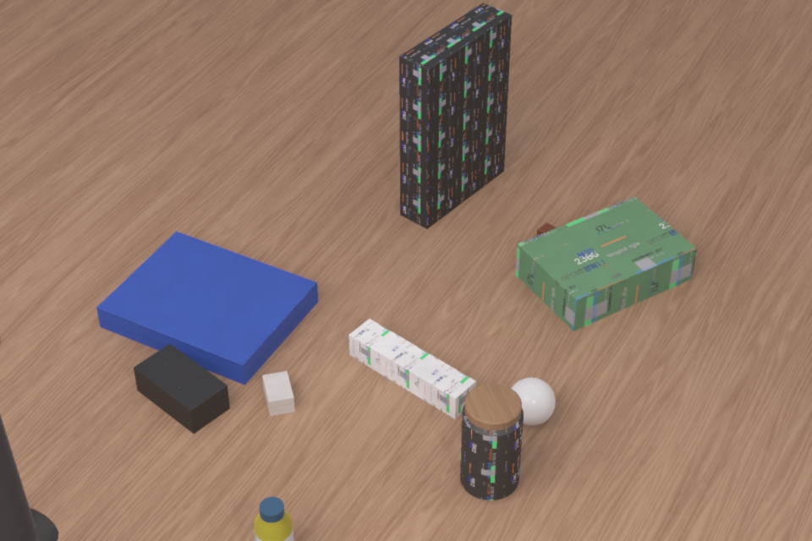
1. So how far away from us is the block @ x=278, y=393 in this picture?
The block @ x=278, y=393 sits about 201 cm away.
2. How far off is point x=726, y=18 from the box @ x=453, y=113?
Around 82 cm.
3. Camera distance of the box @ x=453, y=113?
About 223 cm.
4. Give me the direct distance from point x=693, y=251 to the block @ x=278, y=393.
About 66 cm, straight-line.
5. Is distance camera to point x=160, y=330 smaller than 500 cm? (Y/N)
Y.
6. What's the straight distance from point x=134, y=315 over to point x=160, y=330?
About 5 cm, straight-line.
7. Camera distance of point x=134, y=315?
I'd estimate 211 cm.
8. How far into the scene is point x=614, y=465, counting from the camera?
It's about 194 cm away.
